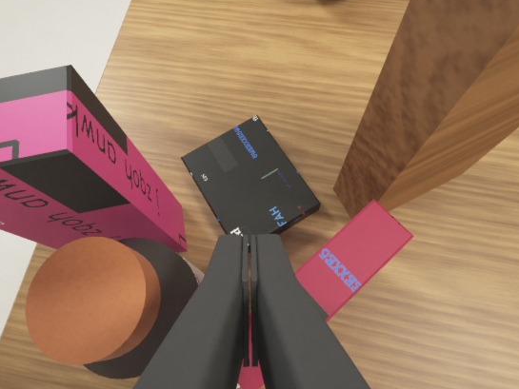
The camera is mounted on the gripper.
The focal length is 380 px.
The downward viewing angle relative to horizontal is 71°.
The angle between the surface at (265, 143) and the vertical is 90°.
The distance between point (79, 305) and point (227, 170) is 11 centimetres.
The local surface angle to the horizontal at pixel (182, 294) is 67°.
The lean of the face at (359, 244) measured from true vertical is 90°.
